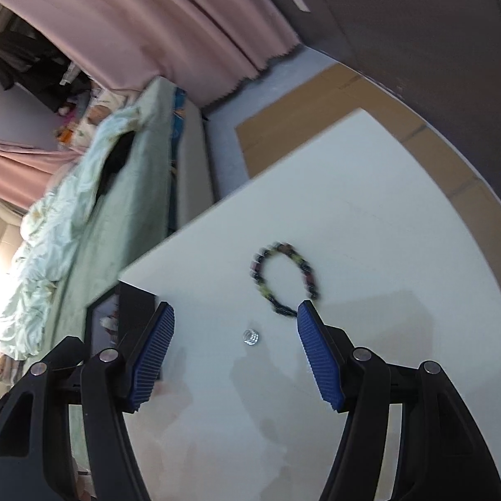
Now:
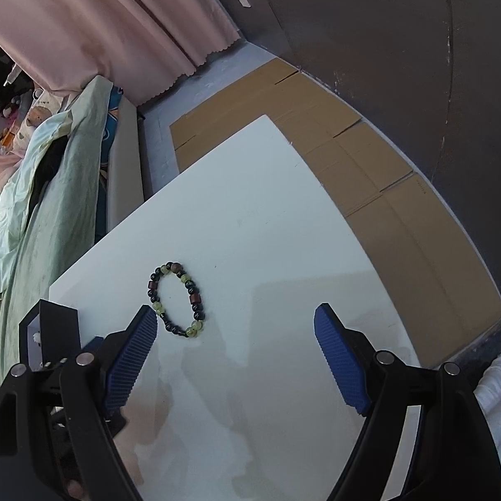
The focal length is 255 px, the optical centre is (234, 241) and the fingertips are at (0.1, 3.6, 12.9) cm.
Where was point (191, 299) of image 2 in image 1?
[306, 279]
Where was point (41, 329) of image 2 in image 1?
[117, 311]
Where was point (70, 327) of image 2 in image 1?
[146, 311]
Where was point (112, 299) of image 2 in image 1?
[202, 283]
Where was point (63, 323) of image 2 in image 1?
[140, 307]
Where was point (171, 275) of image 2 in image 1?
[281, 256]
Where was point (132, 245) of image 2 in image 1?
[229, 228]
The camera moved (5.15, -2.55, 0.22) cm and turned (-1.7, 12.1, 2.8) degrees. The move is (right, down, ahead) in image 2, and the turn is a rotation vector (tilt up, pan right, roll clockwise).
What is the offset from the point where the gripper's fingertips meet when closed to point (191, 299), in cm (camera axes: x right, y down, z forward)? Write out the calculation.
Same point in image 1: (306, 279)
Lens distortion: small
Without the rotation = (306, 279) rotated by (1.7, -12.1, -2.8) degrees = (252, 268)
Shift in x = 252 - 191 = 61 px
Pixels from centre = 252 - 234 = 18 px
Depth = (focal length * move right - pixels from centre * move ahead) / shift = (255 * 5.15 - 18 * 0.22) / 61 = (1313.25 - 3.96) / 61 = 1309.29 / 61 = 21.5 cm
Right of the camera: about -3.8 cm
Down from the camera: about 5.0 cm
From the fingertips = (right, down, depth) - fingertips = (-3.8, 5.0, 21.5) - (0.1, 3.6, 12.9) = (-3.9, 1.4, 8.6) cm
Between the fingers? no
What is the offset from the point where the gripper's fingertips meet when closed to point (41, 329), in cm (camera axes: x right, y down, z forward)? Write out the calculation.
Same point in image 1: (117, 311)
Lens distortion: too large to triangulate
Depth: about 22.6 cm
Right of the camera: about -23.1 cm
Down from the camera: about 10.5 cm
From the fingertips = (right, down, depth) - fingertips = (-23.1, 10.5, 22.6) - (0.1, 3.6, 12.9) = (-23.2, 6.9, 9.7) cm
Between the fingers? no
